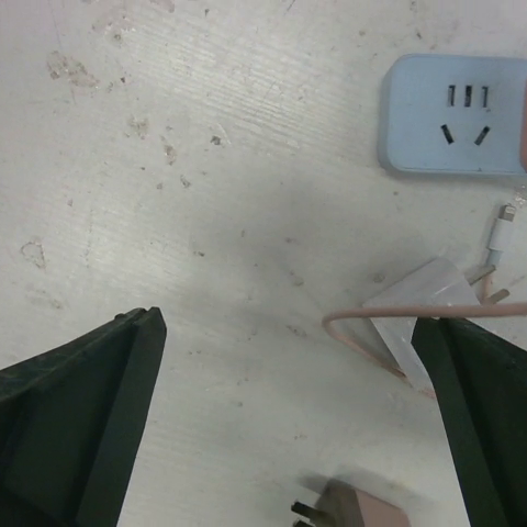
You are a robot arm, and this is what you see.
How much further along its pointing direction must the tool tip go to reach the level of the light blue power strip at pixel [452, 93], in cm? approx. 8.3cm
Sideways, where's the light blue power strip at pixel [452, 93] compared to the fingertips, in cm? 6.0cm right
